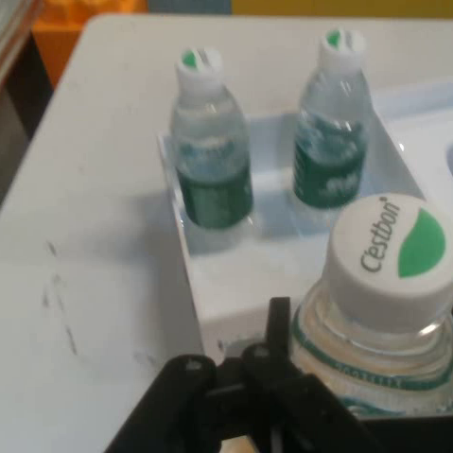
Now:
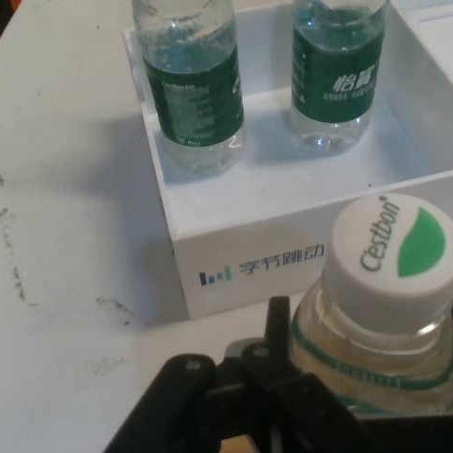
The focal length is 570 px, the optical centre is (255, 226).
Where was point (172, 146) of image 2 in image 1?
[196, 228]
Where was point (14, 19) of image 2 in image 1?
[57, 98]
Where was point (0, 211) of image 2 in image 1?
[54, 277]
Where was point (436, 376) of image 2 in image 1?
moved
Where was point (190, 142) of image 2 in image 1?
[211, 229]
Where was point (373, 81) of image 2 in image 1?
[357, 180]
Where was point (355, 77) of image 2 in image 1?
[343, 178]
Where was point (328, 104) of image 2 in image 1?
[322, 197]
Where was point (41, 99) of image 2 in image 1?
[83, 176]
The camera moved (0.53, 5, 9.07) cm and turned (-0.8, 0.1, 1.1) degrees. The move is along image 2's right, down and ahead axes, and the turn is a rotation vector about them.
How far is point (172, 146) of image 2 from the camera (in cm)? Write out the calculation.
Same point in image 1: (196, 228)
Lens distortion: small
Corrected for the turn = (196, 228) rotated by (0.8, -0.1, -1.1) degrees = (195, 221)
Disparity in y = 221 - 146 = 75 px
Pixels from centre = 221 - 226 = -5 px
Depth = (focal length * move down - pixels from centre * move ahead) / disparity = (570 * 5 - (-5) * 9.07) / 75 = (2850 - (-45.35)) / 75 = 2895.35 / 75 = 38.6 cm
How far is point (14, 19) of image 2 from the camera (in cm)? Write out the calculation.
Same point in image 1: (57, 98)
Lens distortion: small
Corrected for the turn = (57, 98) rotated by (0.8, -0.1, -1.1) degrees = (53, 93)
Disparity in y = 93 - 19 = 74 px
Pixels from centre = 93 - 226 = -133 px
Depth = (focal length * move down - pixels from centre * move ahead) / disparity = (570 * 5 - (-133) * 9.07) / 74 = (2850 - (-1206.31)) / 74 = 4056.31 / 74 = 54.8 cm
